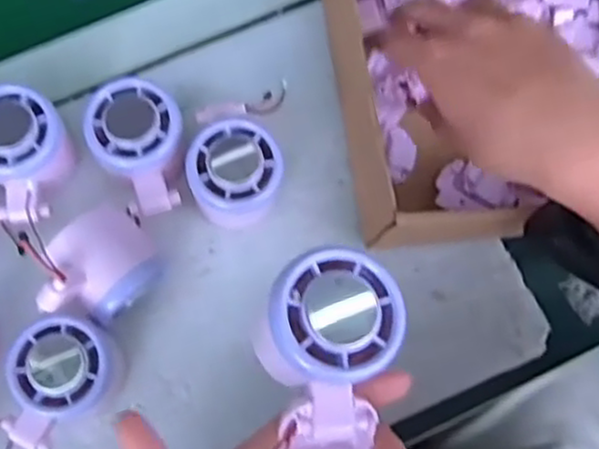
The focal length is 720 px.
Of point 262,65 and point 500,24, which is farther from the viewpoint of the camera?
point 262,65

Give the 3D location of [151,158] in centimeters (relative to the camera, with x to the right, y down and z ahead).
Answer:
(-8.7, -3.8, 41.7)

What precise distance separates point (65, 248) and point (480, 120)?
23.0 centimetres

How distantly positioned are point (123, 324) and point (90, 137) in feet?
0.375

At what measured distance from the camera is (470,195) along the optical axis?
0.462 m

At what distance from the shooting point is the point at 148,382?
43.1cm

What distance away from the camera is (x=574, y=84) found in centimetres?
34.1

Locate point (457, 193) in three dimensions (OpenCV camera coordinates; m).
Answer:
(0.100, -0.019, 0.463)

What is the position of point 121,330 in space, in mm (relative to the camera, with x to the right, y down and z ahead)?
(-108, 65, 430)

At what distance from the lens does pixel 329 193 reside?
0.472 metres

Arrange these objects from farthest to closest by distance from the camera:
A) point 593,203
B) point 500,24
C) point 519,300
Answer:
point 519,300
point 500,24
point 593,203

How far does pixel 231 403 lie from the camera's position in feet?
1.446

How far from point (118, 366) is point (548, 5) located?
0.354 meters

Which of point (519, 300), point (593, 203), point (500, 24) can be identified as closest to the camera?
point (593, 203)

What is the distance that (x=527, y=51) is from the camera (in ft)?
1.168

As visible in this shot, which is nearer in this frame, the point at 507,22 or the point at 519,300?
the point at 507,22

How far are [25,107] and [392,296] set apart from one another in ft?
0.813

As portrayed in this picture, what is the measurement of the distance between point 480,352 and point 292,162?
6.72 inches

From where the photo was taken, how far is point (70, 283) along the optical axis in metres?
0.384

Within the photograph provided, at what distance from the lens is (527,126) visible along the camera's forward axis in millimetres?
342

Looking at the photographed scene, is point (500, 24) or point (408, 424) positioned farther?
point (408, 424)

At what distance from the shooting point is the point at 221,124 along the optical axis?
1.376ft

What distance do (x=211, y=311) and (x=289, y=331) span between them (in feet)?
0.574
